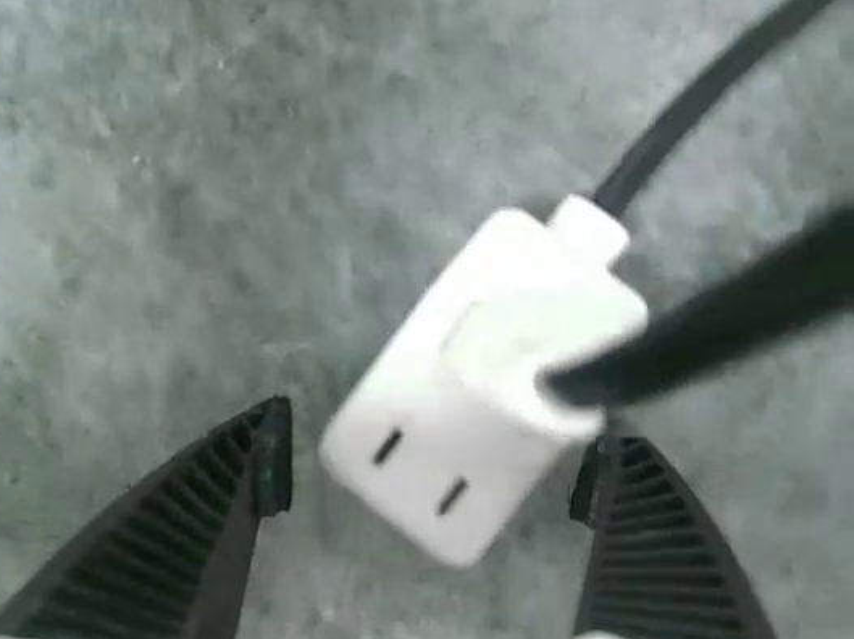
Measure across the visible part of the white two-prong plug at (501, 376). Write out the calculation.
Actual size ≈ 6.2 cm
Opposite edges: (389, 520), (619, 225)
Apparent size = √((619 - 389)² + (520 - 225)²) = 374 px
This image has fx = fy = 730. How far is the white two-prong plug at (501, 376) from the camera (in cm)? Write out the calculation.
Distance from the camera = focal length · actual size / apparent size = 730 · 6.2 / 374 = 12.1 cm
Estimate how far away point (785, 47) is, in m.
0.115
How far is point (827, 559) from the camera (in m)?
0.123
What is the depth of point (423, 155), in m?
0.123
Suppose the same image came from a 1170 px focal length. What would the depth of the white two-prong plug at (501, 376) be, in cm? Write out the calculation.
Distance from the camera = focal length · actual size / apparent size = 1170 · 6.2 / 374 = 19.4 cm
